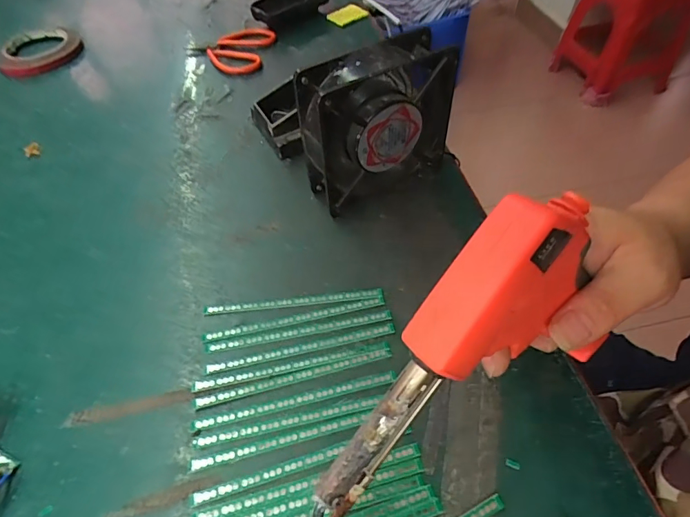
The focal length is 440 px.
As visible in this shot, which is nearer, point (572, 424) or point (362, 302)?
point (572, 424)

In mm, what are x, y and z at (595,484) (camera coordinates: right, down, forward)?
(143, 129, 249)

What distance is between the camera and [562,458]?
258mm

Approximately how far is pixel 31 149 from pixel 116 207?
0.142 metres

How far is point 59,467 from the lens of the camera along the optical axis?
0.880 feet

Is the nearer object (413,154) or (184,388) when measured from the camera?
(184,388)

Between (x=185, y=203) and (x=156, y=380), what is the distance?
0.172 metres

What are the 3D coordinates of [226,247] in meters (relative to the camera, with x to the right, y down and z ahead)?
(-0.101, -0.009, 0.372)

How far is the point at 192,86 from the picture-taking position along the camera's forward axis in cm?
51.0

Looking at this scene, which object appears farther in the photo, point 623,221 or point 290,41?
point 290,41

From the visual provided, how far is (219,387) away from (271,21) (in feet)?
1.608

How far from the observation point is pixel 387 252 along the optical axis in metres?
0.360

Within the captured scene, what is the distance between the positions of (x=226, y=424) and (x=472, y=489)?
0.153 meters

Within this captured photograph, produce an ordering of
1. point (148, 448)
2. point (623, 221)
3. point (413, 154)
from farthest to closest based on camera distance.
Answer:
point (413, 154) > point (148, 448) > point (623, 221)

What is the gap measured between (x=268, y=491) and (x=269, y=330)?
106 mm

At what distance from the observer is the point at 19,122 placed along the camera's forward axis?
1.650 feet

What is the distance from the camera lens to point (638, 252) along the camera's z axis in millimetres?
213

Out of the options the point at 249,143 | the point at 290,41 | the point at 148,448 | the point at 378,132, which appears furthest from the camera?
the point at 290,41

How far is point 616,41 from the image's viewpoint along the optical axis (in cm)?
172.6

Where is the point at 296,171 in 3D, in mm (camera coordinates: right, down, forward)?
(-48, -86, 430)

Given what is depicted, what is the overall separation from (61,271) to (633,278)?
405mm

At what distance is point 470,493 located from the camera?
0.249 meters

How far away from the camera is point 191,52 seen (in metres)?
0.571
